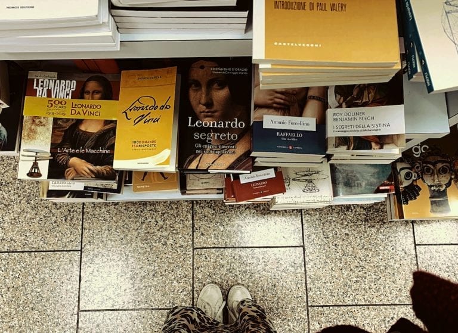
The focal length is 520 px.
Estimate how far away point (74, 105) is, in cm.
124.5
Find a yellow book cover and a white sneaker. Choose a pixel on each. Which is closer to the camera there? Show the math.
Yellow book cover: pixel (145, 120), depth ~ 119.0 cm
White sneaker: pixel (212, 301), depth ~ 158.0 cm
Comparison: 119.0 < 158.0
Closer to the camera: yellow book cover
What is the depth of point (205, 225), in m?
1.654
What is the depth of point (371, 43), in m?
0.962
